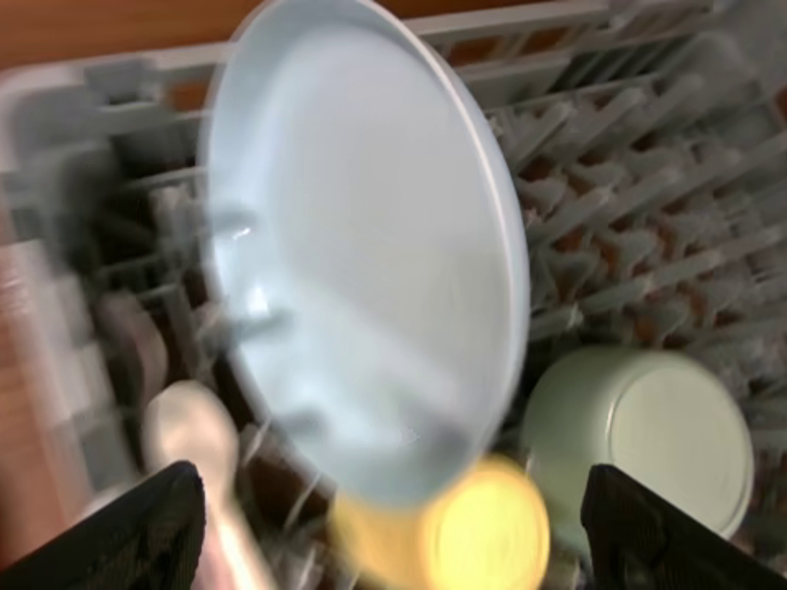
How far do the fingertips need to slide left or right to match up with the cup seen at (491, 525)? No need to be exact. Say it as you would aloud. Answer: Right four centimetres
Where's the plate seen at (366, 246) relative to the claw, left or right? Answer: Left
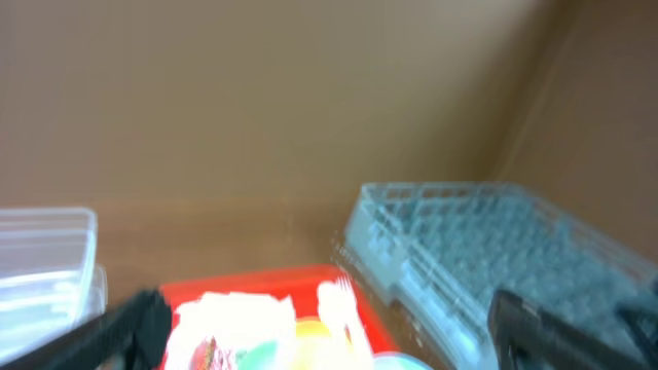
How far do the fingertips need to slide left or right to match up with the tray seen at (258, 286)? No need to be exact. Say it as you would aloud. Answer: Left ten centimetres
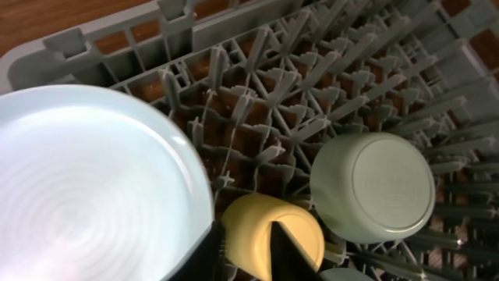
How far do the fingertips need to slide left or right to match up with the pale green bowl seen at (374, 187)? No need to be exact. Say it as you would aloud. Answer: Right eleven centimetres
